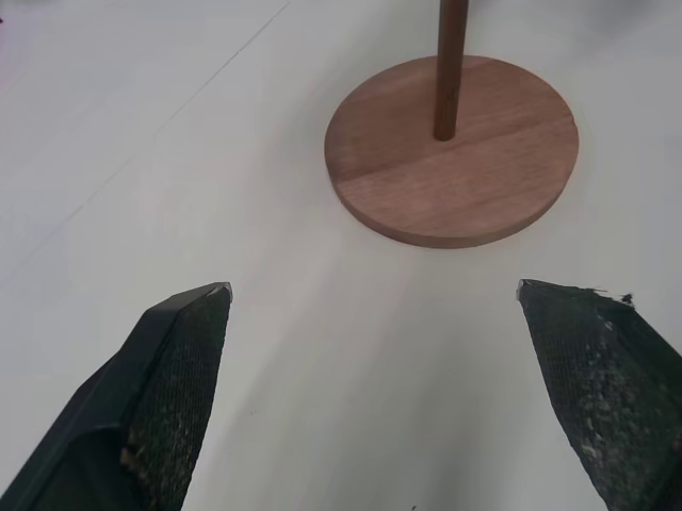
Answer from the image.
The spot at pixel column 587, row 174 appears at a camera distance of 219 mm.
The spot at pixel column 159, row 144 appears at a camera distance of 294 mm.
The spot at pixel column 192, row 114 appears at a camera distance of 303 mm.
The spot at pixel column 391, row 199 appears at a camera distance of 223 mm.
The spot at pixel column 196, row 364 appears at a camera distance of 80 mm.
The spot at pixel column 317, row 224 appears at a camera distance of 235 mm.
